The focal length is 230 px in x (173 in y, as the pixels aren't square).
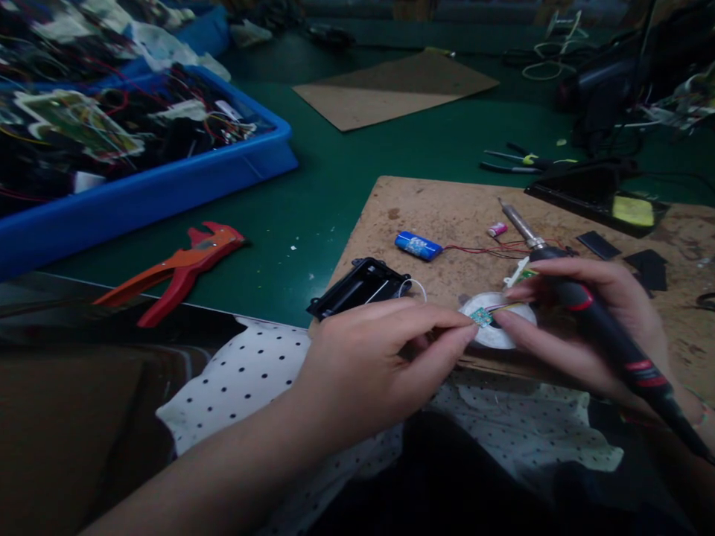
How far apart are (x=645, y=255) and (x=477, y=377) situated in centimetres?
32.1

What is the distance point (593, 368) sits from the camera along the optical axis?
11.2cm

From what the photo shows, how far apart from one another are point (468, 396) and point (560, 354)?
27.5cm

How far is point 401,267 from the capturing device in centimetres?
26.5

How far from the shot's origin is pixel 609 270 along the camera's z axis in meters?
0.103

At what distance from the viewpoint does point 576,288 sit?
11.8cm

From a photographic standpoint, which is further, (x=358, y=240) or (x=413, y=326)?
(x=358, y=240)

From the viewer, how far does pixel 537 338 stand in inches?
5.13

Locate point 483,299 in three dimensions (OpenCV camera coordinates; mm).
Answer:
(101, 34, 170)

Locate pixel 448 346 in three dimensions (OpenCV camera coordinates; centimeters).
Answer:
(5.7, 6.6, 13.4)

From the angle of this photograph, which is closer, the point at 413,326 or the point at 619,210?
the point at 413,326

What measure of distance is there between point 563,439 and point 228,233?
55.7 cm

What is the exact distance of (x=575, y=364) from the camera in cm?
11.7

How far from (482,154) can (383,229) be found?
10.54 inches

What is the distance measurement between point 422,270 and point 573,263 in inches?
6.07

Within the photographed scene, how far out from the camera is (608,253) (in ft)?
0.693

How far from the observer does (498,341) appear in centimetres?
15.1

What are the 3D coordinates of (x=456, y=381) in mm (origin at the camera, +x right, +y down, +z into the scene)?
(161, 249, 348)

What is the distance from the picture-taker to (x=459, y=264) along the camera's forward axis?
0.818 feet

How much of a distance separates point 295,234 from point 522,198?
0.321 metres
